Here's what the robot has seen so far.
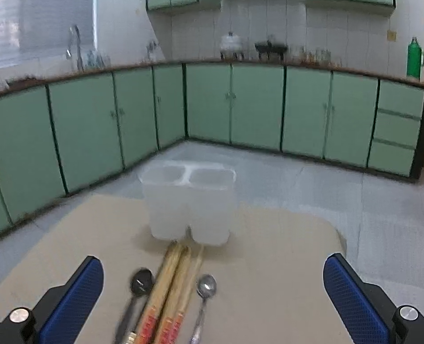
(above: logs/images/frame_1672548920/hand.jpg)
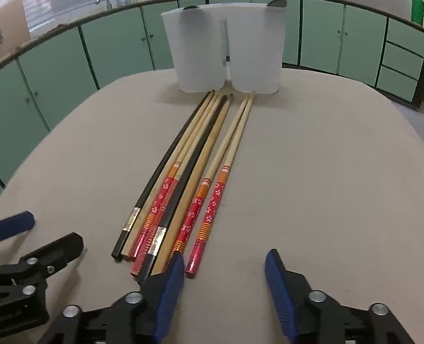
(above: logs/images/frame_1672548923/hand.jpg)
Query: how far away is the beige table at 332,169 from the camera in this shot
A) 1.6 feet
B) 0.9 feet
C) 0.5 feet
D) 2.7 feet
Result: C)
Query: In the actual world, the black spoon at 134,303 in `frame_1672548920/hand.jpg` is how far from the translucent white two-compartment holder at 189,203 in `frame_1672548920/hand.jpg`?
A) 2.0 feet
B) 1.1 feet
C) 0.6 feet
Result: C)
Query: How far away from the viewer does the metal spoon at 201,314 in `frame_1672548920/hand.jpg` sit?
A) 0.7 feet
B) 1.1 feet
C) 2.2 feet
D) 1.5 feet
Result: B)
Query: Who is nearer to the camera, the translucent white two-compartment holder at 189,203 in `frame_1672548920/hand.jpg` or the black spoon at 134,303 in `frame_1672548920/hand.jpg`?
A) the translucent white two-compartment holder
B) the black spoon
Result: B)
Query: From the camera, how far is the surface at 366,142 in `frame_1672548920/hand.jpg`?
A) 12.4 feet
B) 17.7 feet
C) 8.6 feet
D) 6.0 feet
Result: D)
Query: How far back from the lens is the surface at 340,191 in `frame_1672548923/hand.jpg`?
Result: 0.5 feet
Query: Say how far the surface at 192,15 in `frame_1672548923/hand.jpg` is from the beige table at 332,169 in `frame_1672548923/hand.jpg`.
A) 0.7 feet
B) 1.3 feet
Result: A)
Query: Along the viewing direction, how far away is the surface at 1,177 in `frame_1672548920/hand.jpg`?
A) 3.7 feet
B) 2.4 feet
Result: A)
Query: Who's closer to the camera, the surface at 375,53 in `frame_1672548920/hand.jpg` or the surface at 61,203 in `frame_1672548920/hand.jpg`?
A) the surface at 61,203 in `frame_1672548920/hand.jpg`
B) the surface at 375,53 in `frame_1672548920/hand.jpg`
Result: A)
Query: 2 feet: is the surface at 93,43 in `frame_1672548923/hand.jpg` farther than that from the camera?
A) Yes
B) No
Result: A)
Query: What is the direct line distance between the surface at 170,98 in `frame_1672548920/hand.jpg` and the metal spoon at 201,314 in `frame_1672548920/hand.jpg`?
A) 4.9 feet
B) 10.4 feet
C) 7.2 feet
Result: C)
